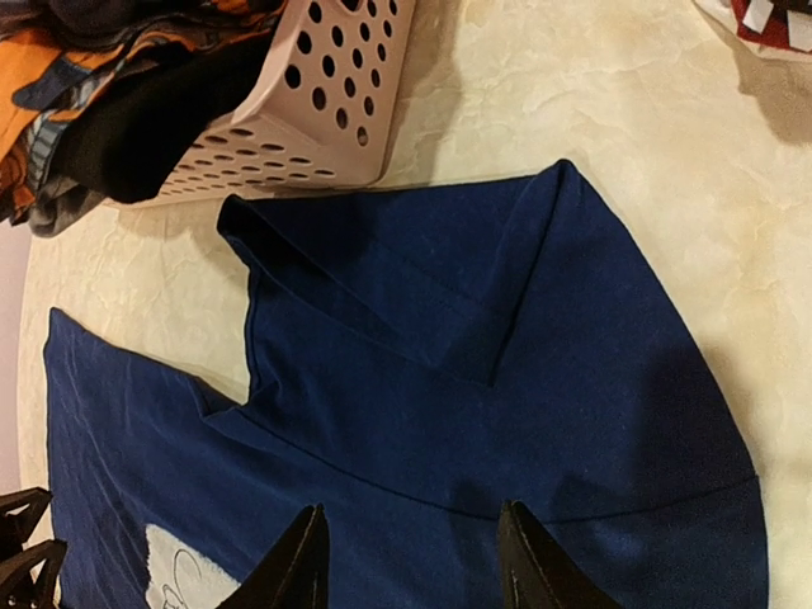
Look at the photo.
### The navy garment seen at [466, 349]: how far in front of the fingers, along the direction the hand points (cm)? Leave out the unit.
6.4

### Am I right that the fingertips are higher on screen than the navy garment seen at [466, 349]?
nope

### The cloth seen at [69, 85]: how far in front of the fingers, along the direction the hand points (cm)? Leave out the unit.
4.5

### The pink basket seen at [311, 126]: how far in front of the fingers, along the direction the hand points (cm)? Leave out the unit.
8.9

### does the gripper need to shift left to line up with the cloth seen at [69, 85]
yep

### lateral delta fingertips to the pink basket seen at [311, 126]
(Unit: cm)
3.4 left

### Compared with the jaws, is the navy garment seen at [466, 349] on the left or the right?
right

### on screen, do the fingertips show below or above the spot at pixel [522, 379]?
below

